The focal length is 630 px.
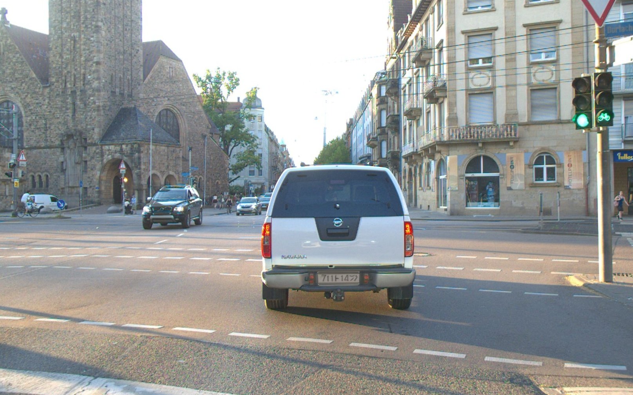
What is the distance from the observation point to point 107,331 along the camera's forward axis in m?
6.85

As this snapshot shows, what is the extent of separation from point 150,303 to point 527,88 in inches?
1396

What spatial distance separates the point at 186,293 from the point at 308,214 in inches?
128

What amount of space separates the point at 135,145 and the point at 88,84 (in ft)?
29.3

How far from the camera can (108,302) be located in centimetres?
869

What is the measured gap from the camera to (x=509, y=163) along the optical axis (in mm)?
39839

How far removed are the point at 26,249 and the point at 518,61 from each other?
3139 cm

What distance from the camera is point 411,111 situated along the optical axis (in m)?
53.4

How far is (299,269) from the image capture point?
22.8 feet

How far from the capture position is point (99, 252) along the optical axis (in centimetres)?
1656

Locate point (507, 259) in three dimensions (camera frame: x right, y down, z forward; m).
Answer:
(3.93, 1.22, 12.89)

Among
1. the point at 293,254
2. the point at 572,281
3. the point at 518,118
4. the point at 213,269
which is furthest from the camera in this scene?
the point at 518,118

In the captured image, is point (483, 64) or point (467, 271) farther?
point (483, 64)

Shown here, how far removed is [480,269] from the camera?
1157 cm

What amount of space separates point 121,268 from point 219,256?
2.58 metres

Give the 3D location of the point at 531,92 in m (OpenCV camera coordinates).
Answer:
(13.62, -6.34, 39.51)

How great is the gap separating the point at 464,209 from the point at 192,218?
65.6 ft

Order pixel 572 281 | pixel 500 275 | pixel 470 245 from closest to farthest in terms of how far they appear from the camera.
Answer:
pixel 572 281, pixel 500 275, pixel 470 245

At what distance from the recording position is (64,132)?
69.6m

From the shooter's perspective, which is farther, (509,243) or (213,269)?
(509,243)

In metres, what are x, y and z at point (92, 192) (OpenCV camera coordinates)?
(-23.84, -0.51, 68.06)

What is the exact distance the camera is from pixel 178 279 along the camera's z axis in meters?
10.7
